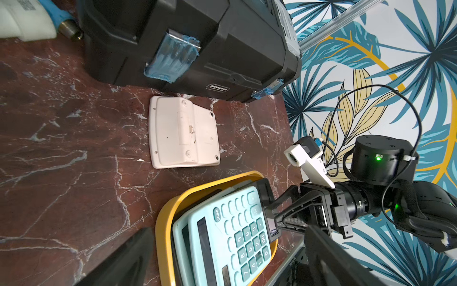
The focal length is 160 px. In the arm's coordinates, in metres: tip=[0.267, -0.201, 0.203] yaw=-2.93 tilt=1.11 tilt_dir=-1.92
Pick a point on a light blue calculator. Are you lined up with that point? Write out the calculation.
Light blue calculator: at (230, 251)
Spot straight below the gripper: (124, 222)
Error right in the picture ≈ 0.114 m
Error up in the picture ≈ -0.036 m
Picture right, in the arm's axes = (cos(yaw), sin(yaw)) = (cos(-2.93), sin(-2.93)) = (-0.978, -0.210)
Picture up, in the arm's axes = (-sin(yaw), cos(yaw)) = (0.210, -0.978)
Move = error right × picture right + error up × picture up = 0.114 × (-0.978, -0.210) + (-0.036) × (0.210, -0.978) = (-0.119, 0.011) m
New position = tip + move = (0.267, -0.201) + (-0.119, 0.011) = (0.148, -0.190) m
Distance to move = √((-0.119)² + 0.011²) = 0.120 m
Lined up (within 0.02 m)? 0.120 ≥ 0.02, so no
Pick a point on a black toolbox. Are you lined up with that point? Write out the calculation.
Black toolbox: at (246, 60)
Spot straight below the gripper: (124, 222)
Error right in the picture ≈ 0.084 m
Error up in the picture ≈ 0.226 m
Picture right, in the arm's axes = (cos(yaw), sin(yaw)) = (cos(-2.93), sin(-2.93)) = (-0.978, -0.210)
Picture up, in the arm's axes = (-sin(yaw), cos(yaw)) = (0.210, -0.978)
Move = error right × picture right + error up × picture up = 0.084 × (-0.978, -0.210) + 0.226 × (0.210, -0.978) = (-0.035, -0.239) m
New position = tip + move = (0.267, -0.201) + (-0.035, -0.239) = (0.232, -0.440) m
Distance to move = √((-0.035)² + (-0.239)²) = 0.242 m
Lined up (within 0.02 m)? 0.242 ≥ 0.02, so no
